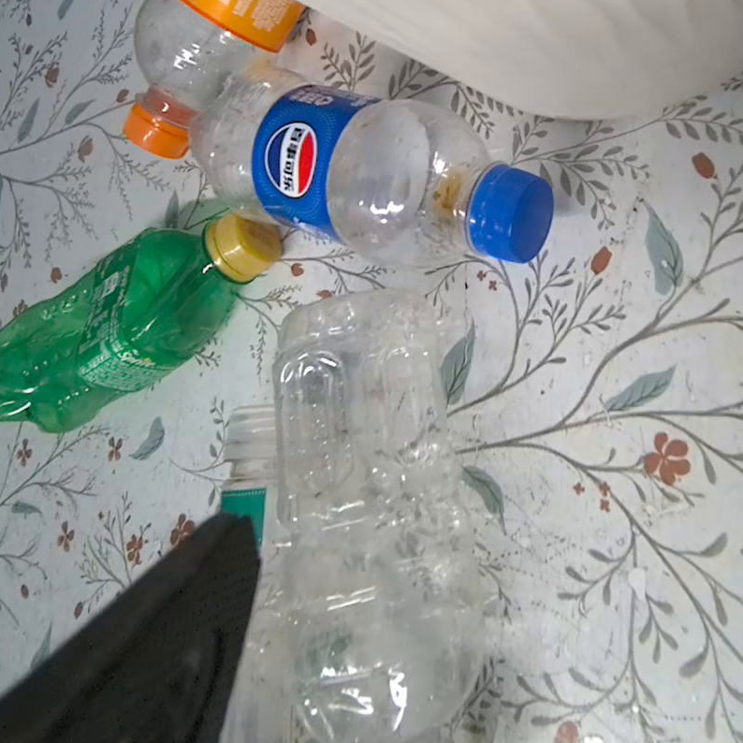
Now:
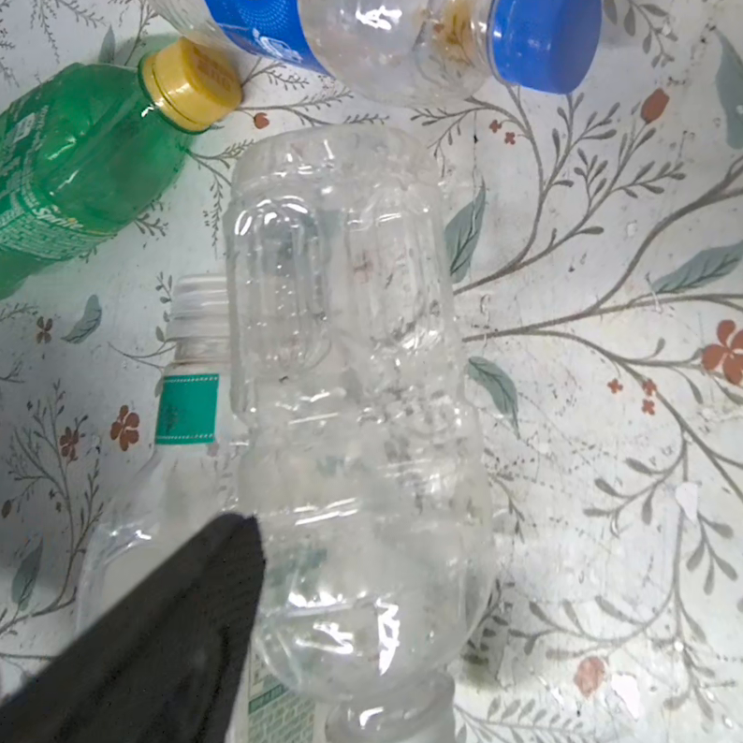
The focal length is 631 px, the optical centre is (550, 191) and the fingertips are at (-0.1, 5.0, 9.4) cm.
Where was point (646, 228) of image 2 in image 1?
[598, 358]
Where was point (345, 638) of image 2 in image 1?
[366, 701]
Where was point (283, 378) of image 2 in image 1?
[318, 493]
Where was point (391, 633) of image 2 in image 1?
[400, 695]
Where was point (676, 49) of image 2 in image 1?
[615, 215]
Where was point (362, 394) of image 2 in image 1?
[379, 502]
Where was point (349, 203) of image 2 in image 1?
[367, 349]
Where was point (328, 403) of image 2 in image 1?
[352, 512]
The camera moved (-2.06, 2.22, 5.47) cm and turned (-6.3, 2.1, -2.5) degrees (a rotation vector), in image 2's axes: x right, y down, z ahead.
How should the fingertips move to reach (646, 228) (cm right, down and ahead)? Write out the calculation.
In image 1: (598, 358)
Lens distortion: small
Corrected for the turn = (598, 358) rotated by (6.3, -2.1, 2.5) degrees = (568, 287)
Parallax in x = 568 - 646 = -78 px
Pixels from centre = 568 - 550 = 18 px
Depth = (focal length * move right - pixels from centre * move ahead) / parallax = (631 * (-2.06) - 18 * 5.47) / (-78) = (-1299.86 - 98.46) / (-78) = -1398.32 / (-78) = 17.9 cm
Right of the camera = (x - centre x) * depth / focal length = (646 - 550) * 17.9 / 631 = 2.7 cm
Down from the camera = (y - centre y) * depth / focal length = (228 - 191) * 17.9 / 631 = 1.0 cm
Offset = (right, down, depth) - fingertips = (2.7, 1.0, 17.9) - (-0.1, 5.0, 9.4) = (2.8, -4.0, 8.5) cm
Between the fingers? no
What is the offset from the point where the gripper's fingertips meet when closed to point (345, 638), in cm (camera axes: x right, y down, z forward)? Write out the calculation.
In image 1: (366, 701)
Lens distortion: small, but non-square pixels can throw off triangulation
Depth ≈ 14.2 cm
Right of the camera ≈ -4.6 cm
Down from the camera ≈ 9.4 cm
Offset = (right, down, depth) - fingertips = (-4.6, 9.4, 14.2) - (-0.1, 5.0, 9.4) = (-4.5, 4.4, 4.8) cm
Between the fingers? no
